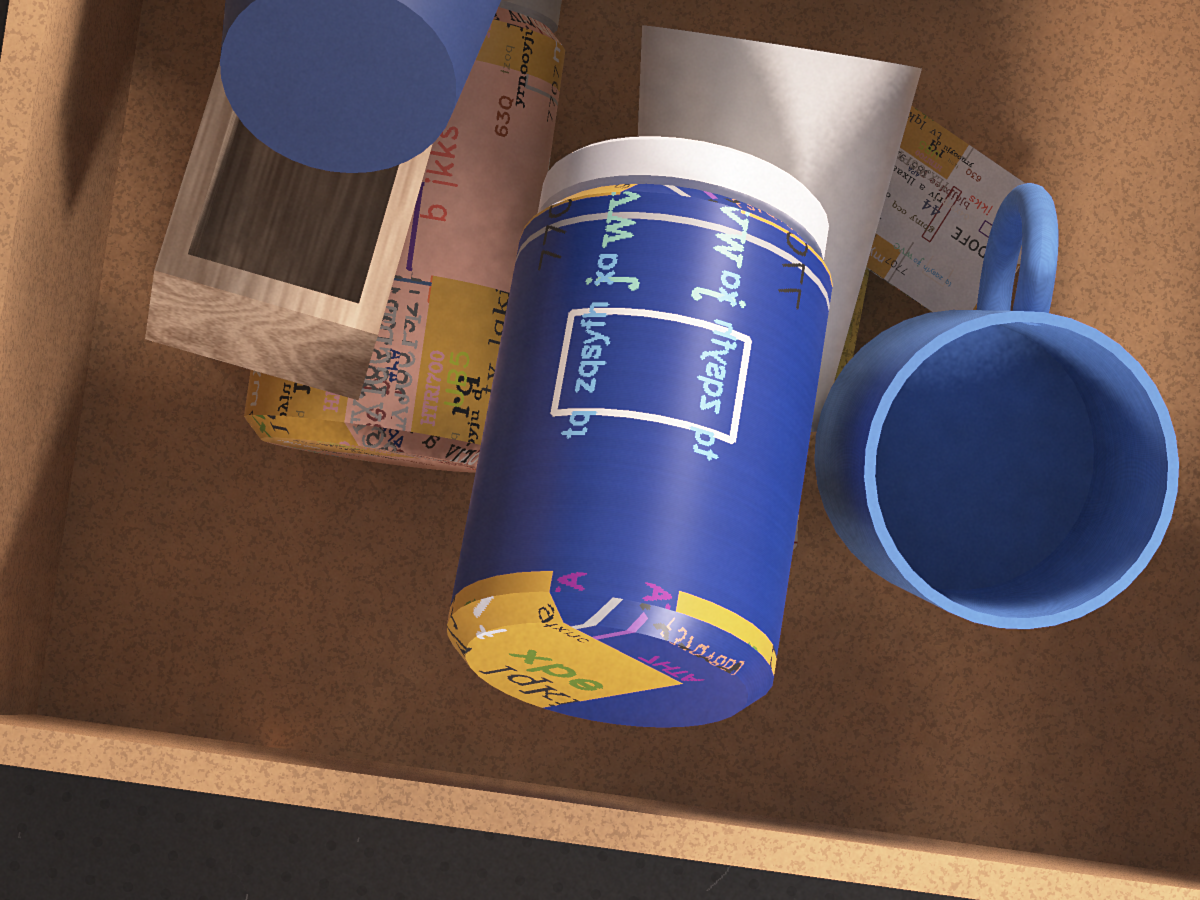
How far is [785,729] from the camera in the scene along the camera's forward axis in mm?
1138

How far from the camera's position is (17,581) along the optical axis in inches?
41.97

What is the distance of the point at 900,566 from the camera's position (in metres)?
0.972

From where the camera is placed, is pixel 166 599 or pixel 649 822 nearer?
pixel 649 822

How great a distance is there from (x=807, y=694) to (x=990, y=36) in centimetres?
21.9

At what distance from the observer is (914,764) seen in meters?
1.137

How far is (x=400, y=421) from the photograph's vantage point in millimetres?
1063

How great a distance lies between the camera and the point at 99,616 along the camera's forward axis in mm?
1140

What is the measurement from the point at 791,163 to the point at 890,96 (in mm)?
37

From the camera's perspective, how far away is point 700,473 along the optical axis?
93.0 cm

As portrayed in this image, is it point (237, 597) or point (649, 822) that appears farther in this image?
point (237, 597)

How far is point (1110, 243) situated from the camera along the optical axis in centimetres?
114.9

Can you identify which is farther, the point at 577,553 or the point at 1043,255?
the point at 1043,255

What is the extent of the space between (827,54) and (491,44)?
4.31 inches

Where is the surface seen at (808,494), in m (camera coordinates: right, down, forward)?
(0.066, 0.014, 1.143)

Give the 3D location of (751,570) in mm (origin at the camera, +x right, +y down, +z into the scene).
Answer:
(39, 31, 934)

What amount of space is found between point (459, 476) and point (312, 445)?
65 millimetres

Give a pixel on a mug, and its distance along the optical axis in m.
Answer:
(1000, 447), 1.068 m
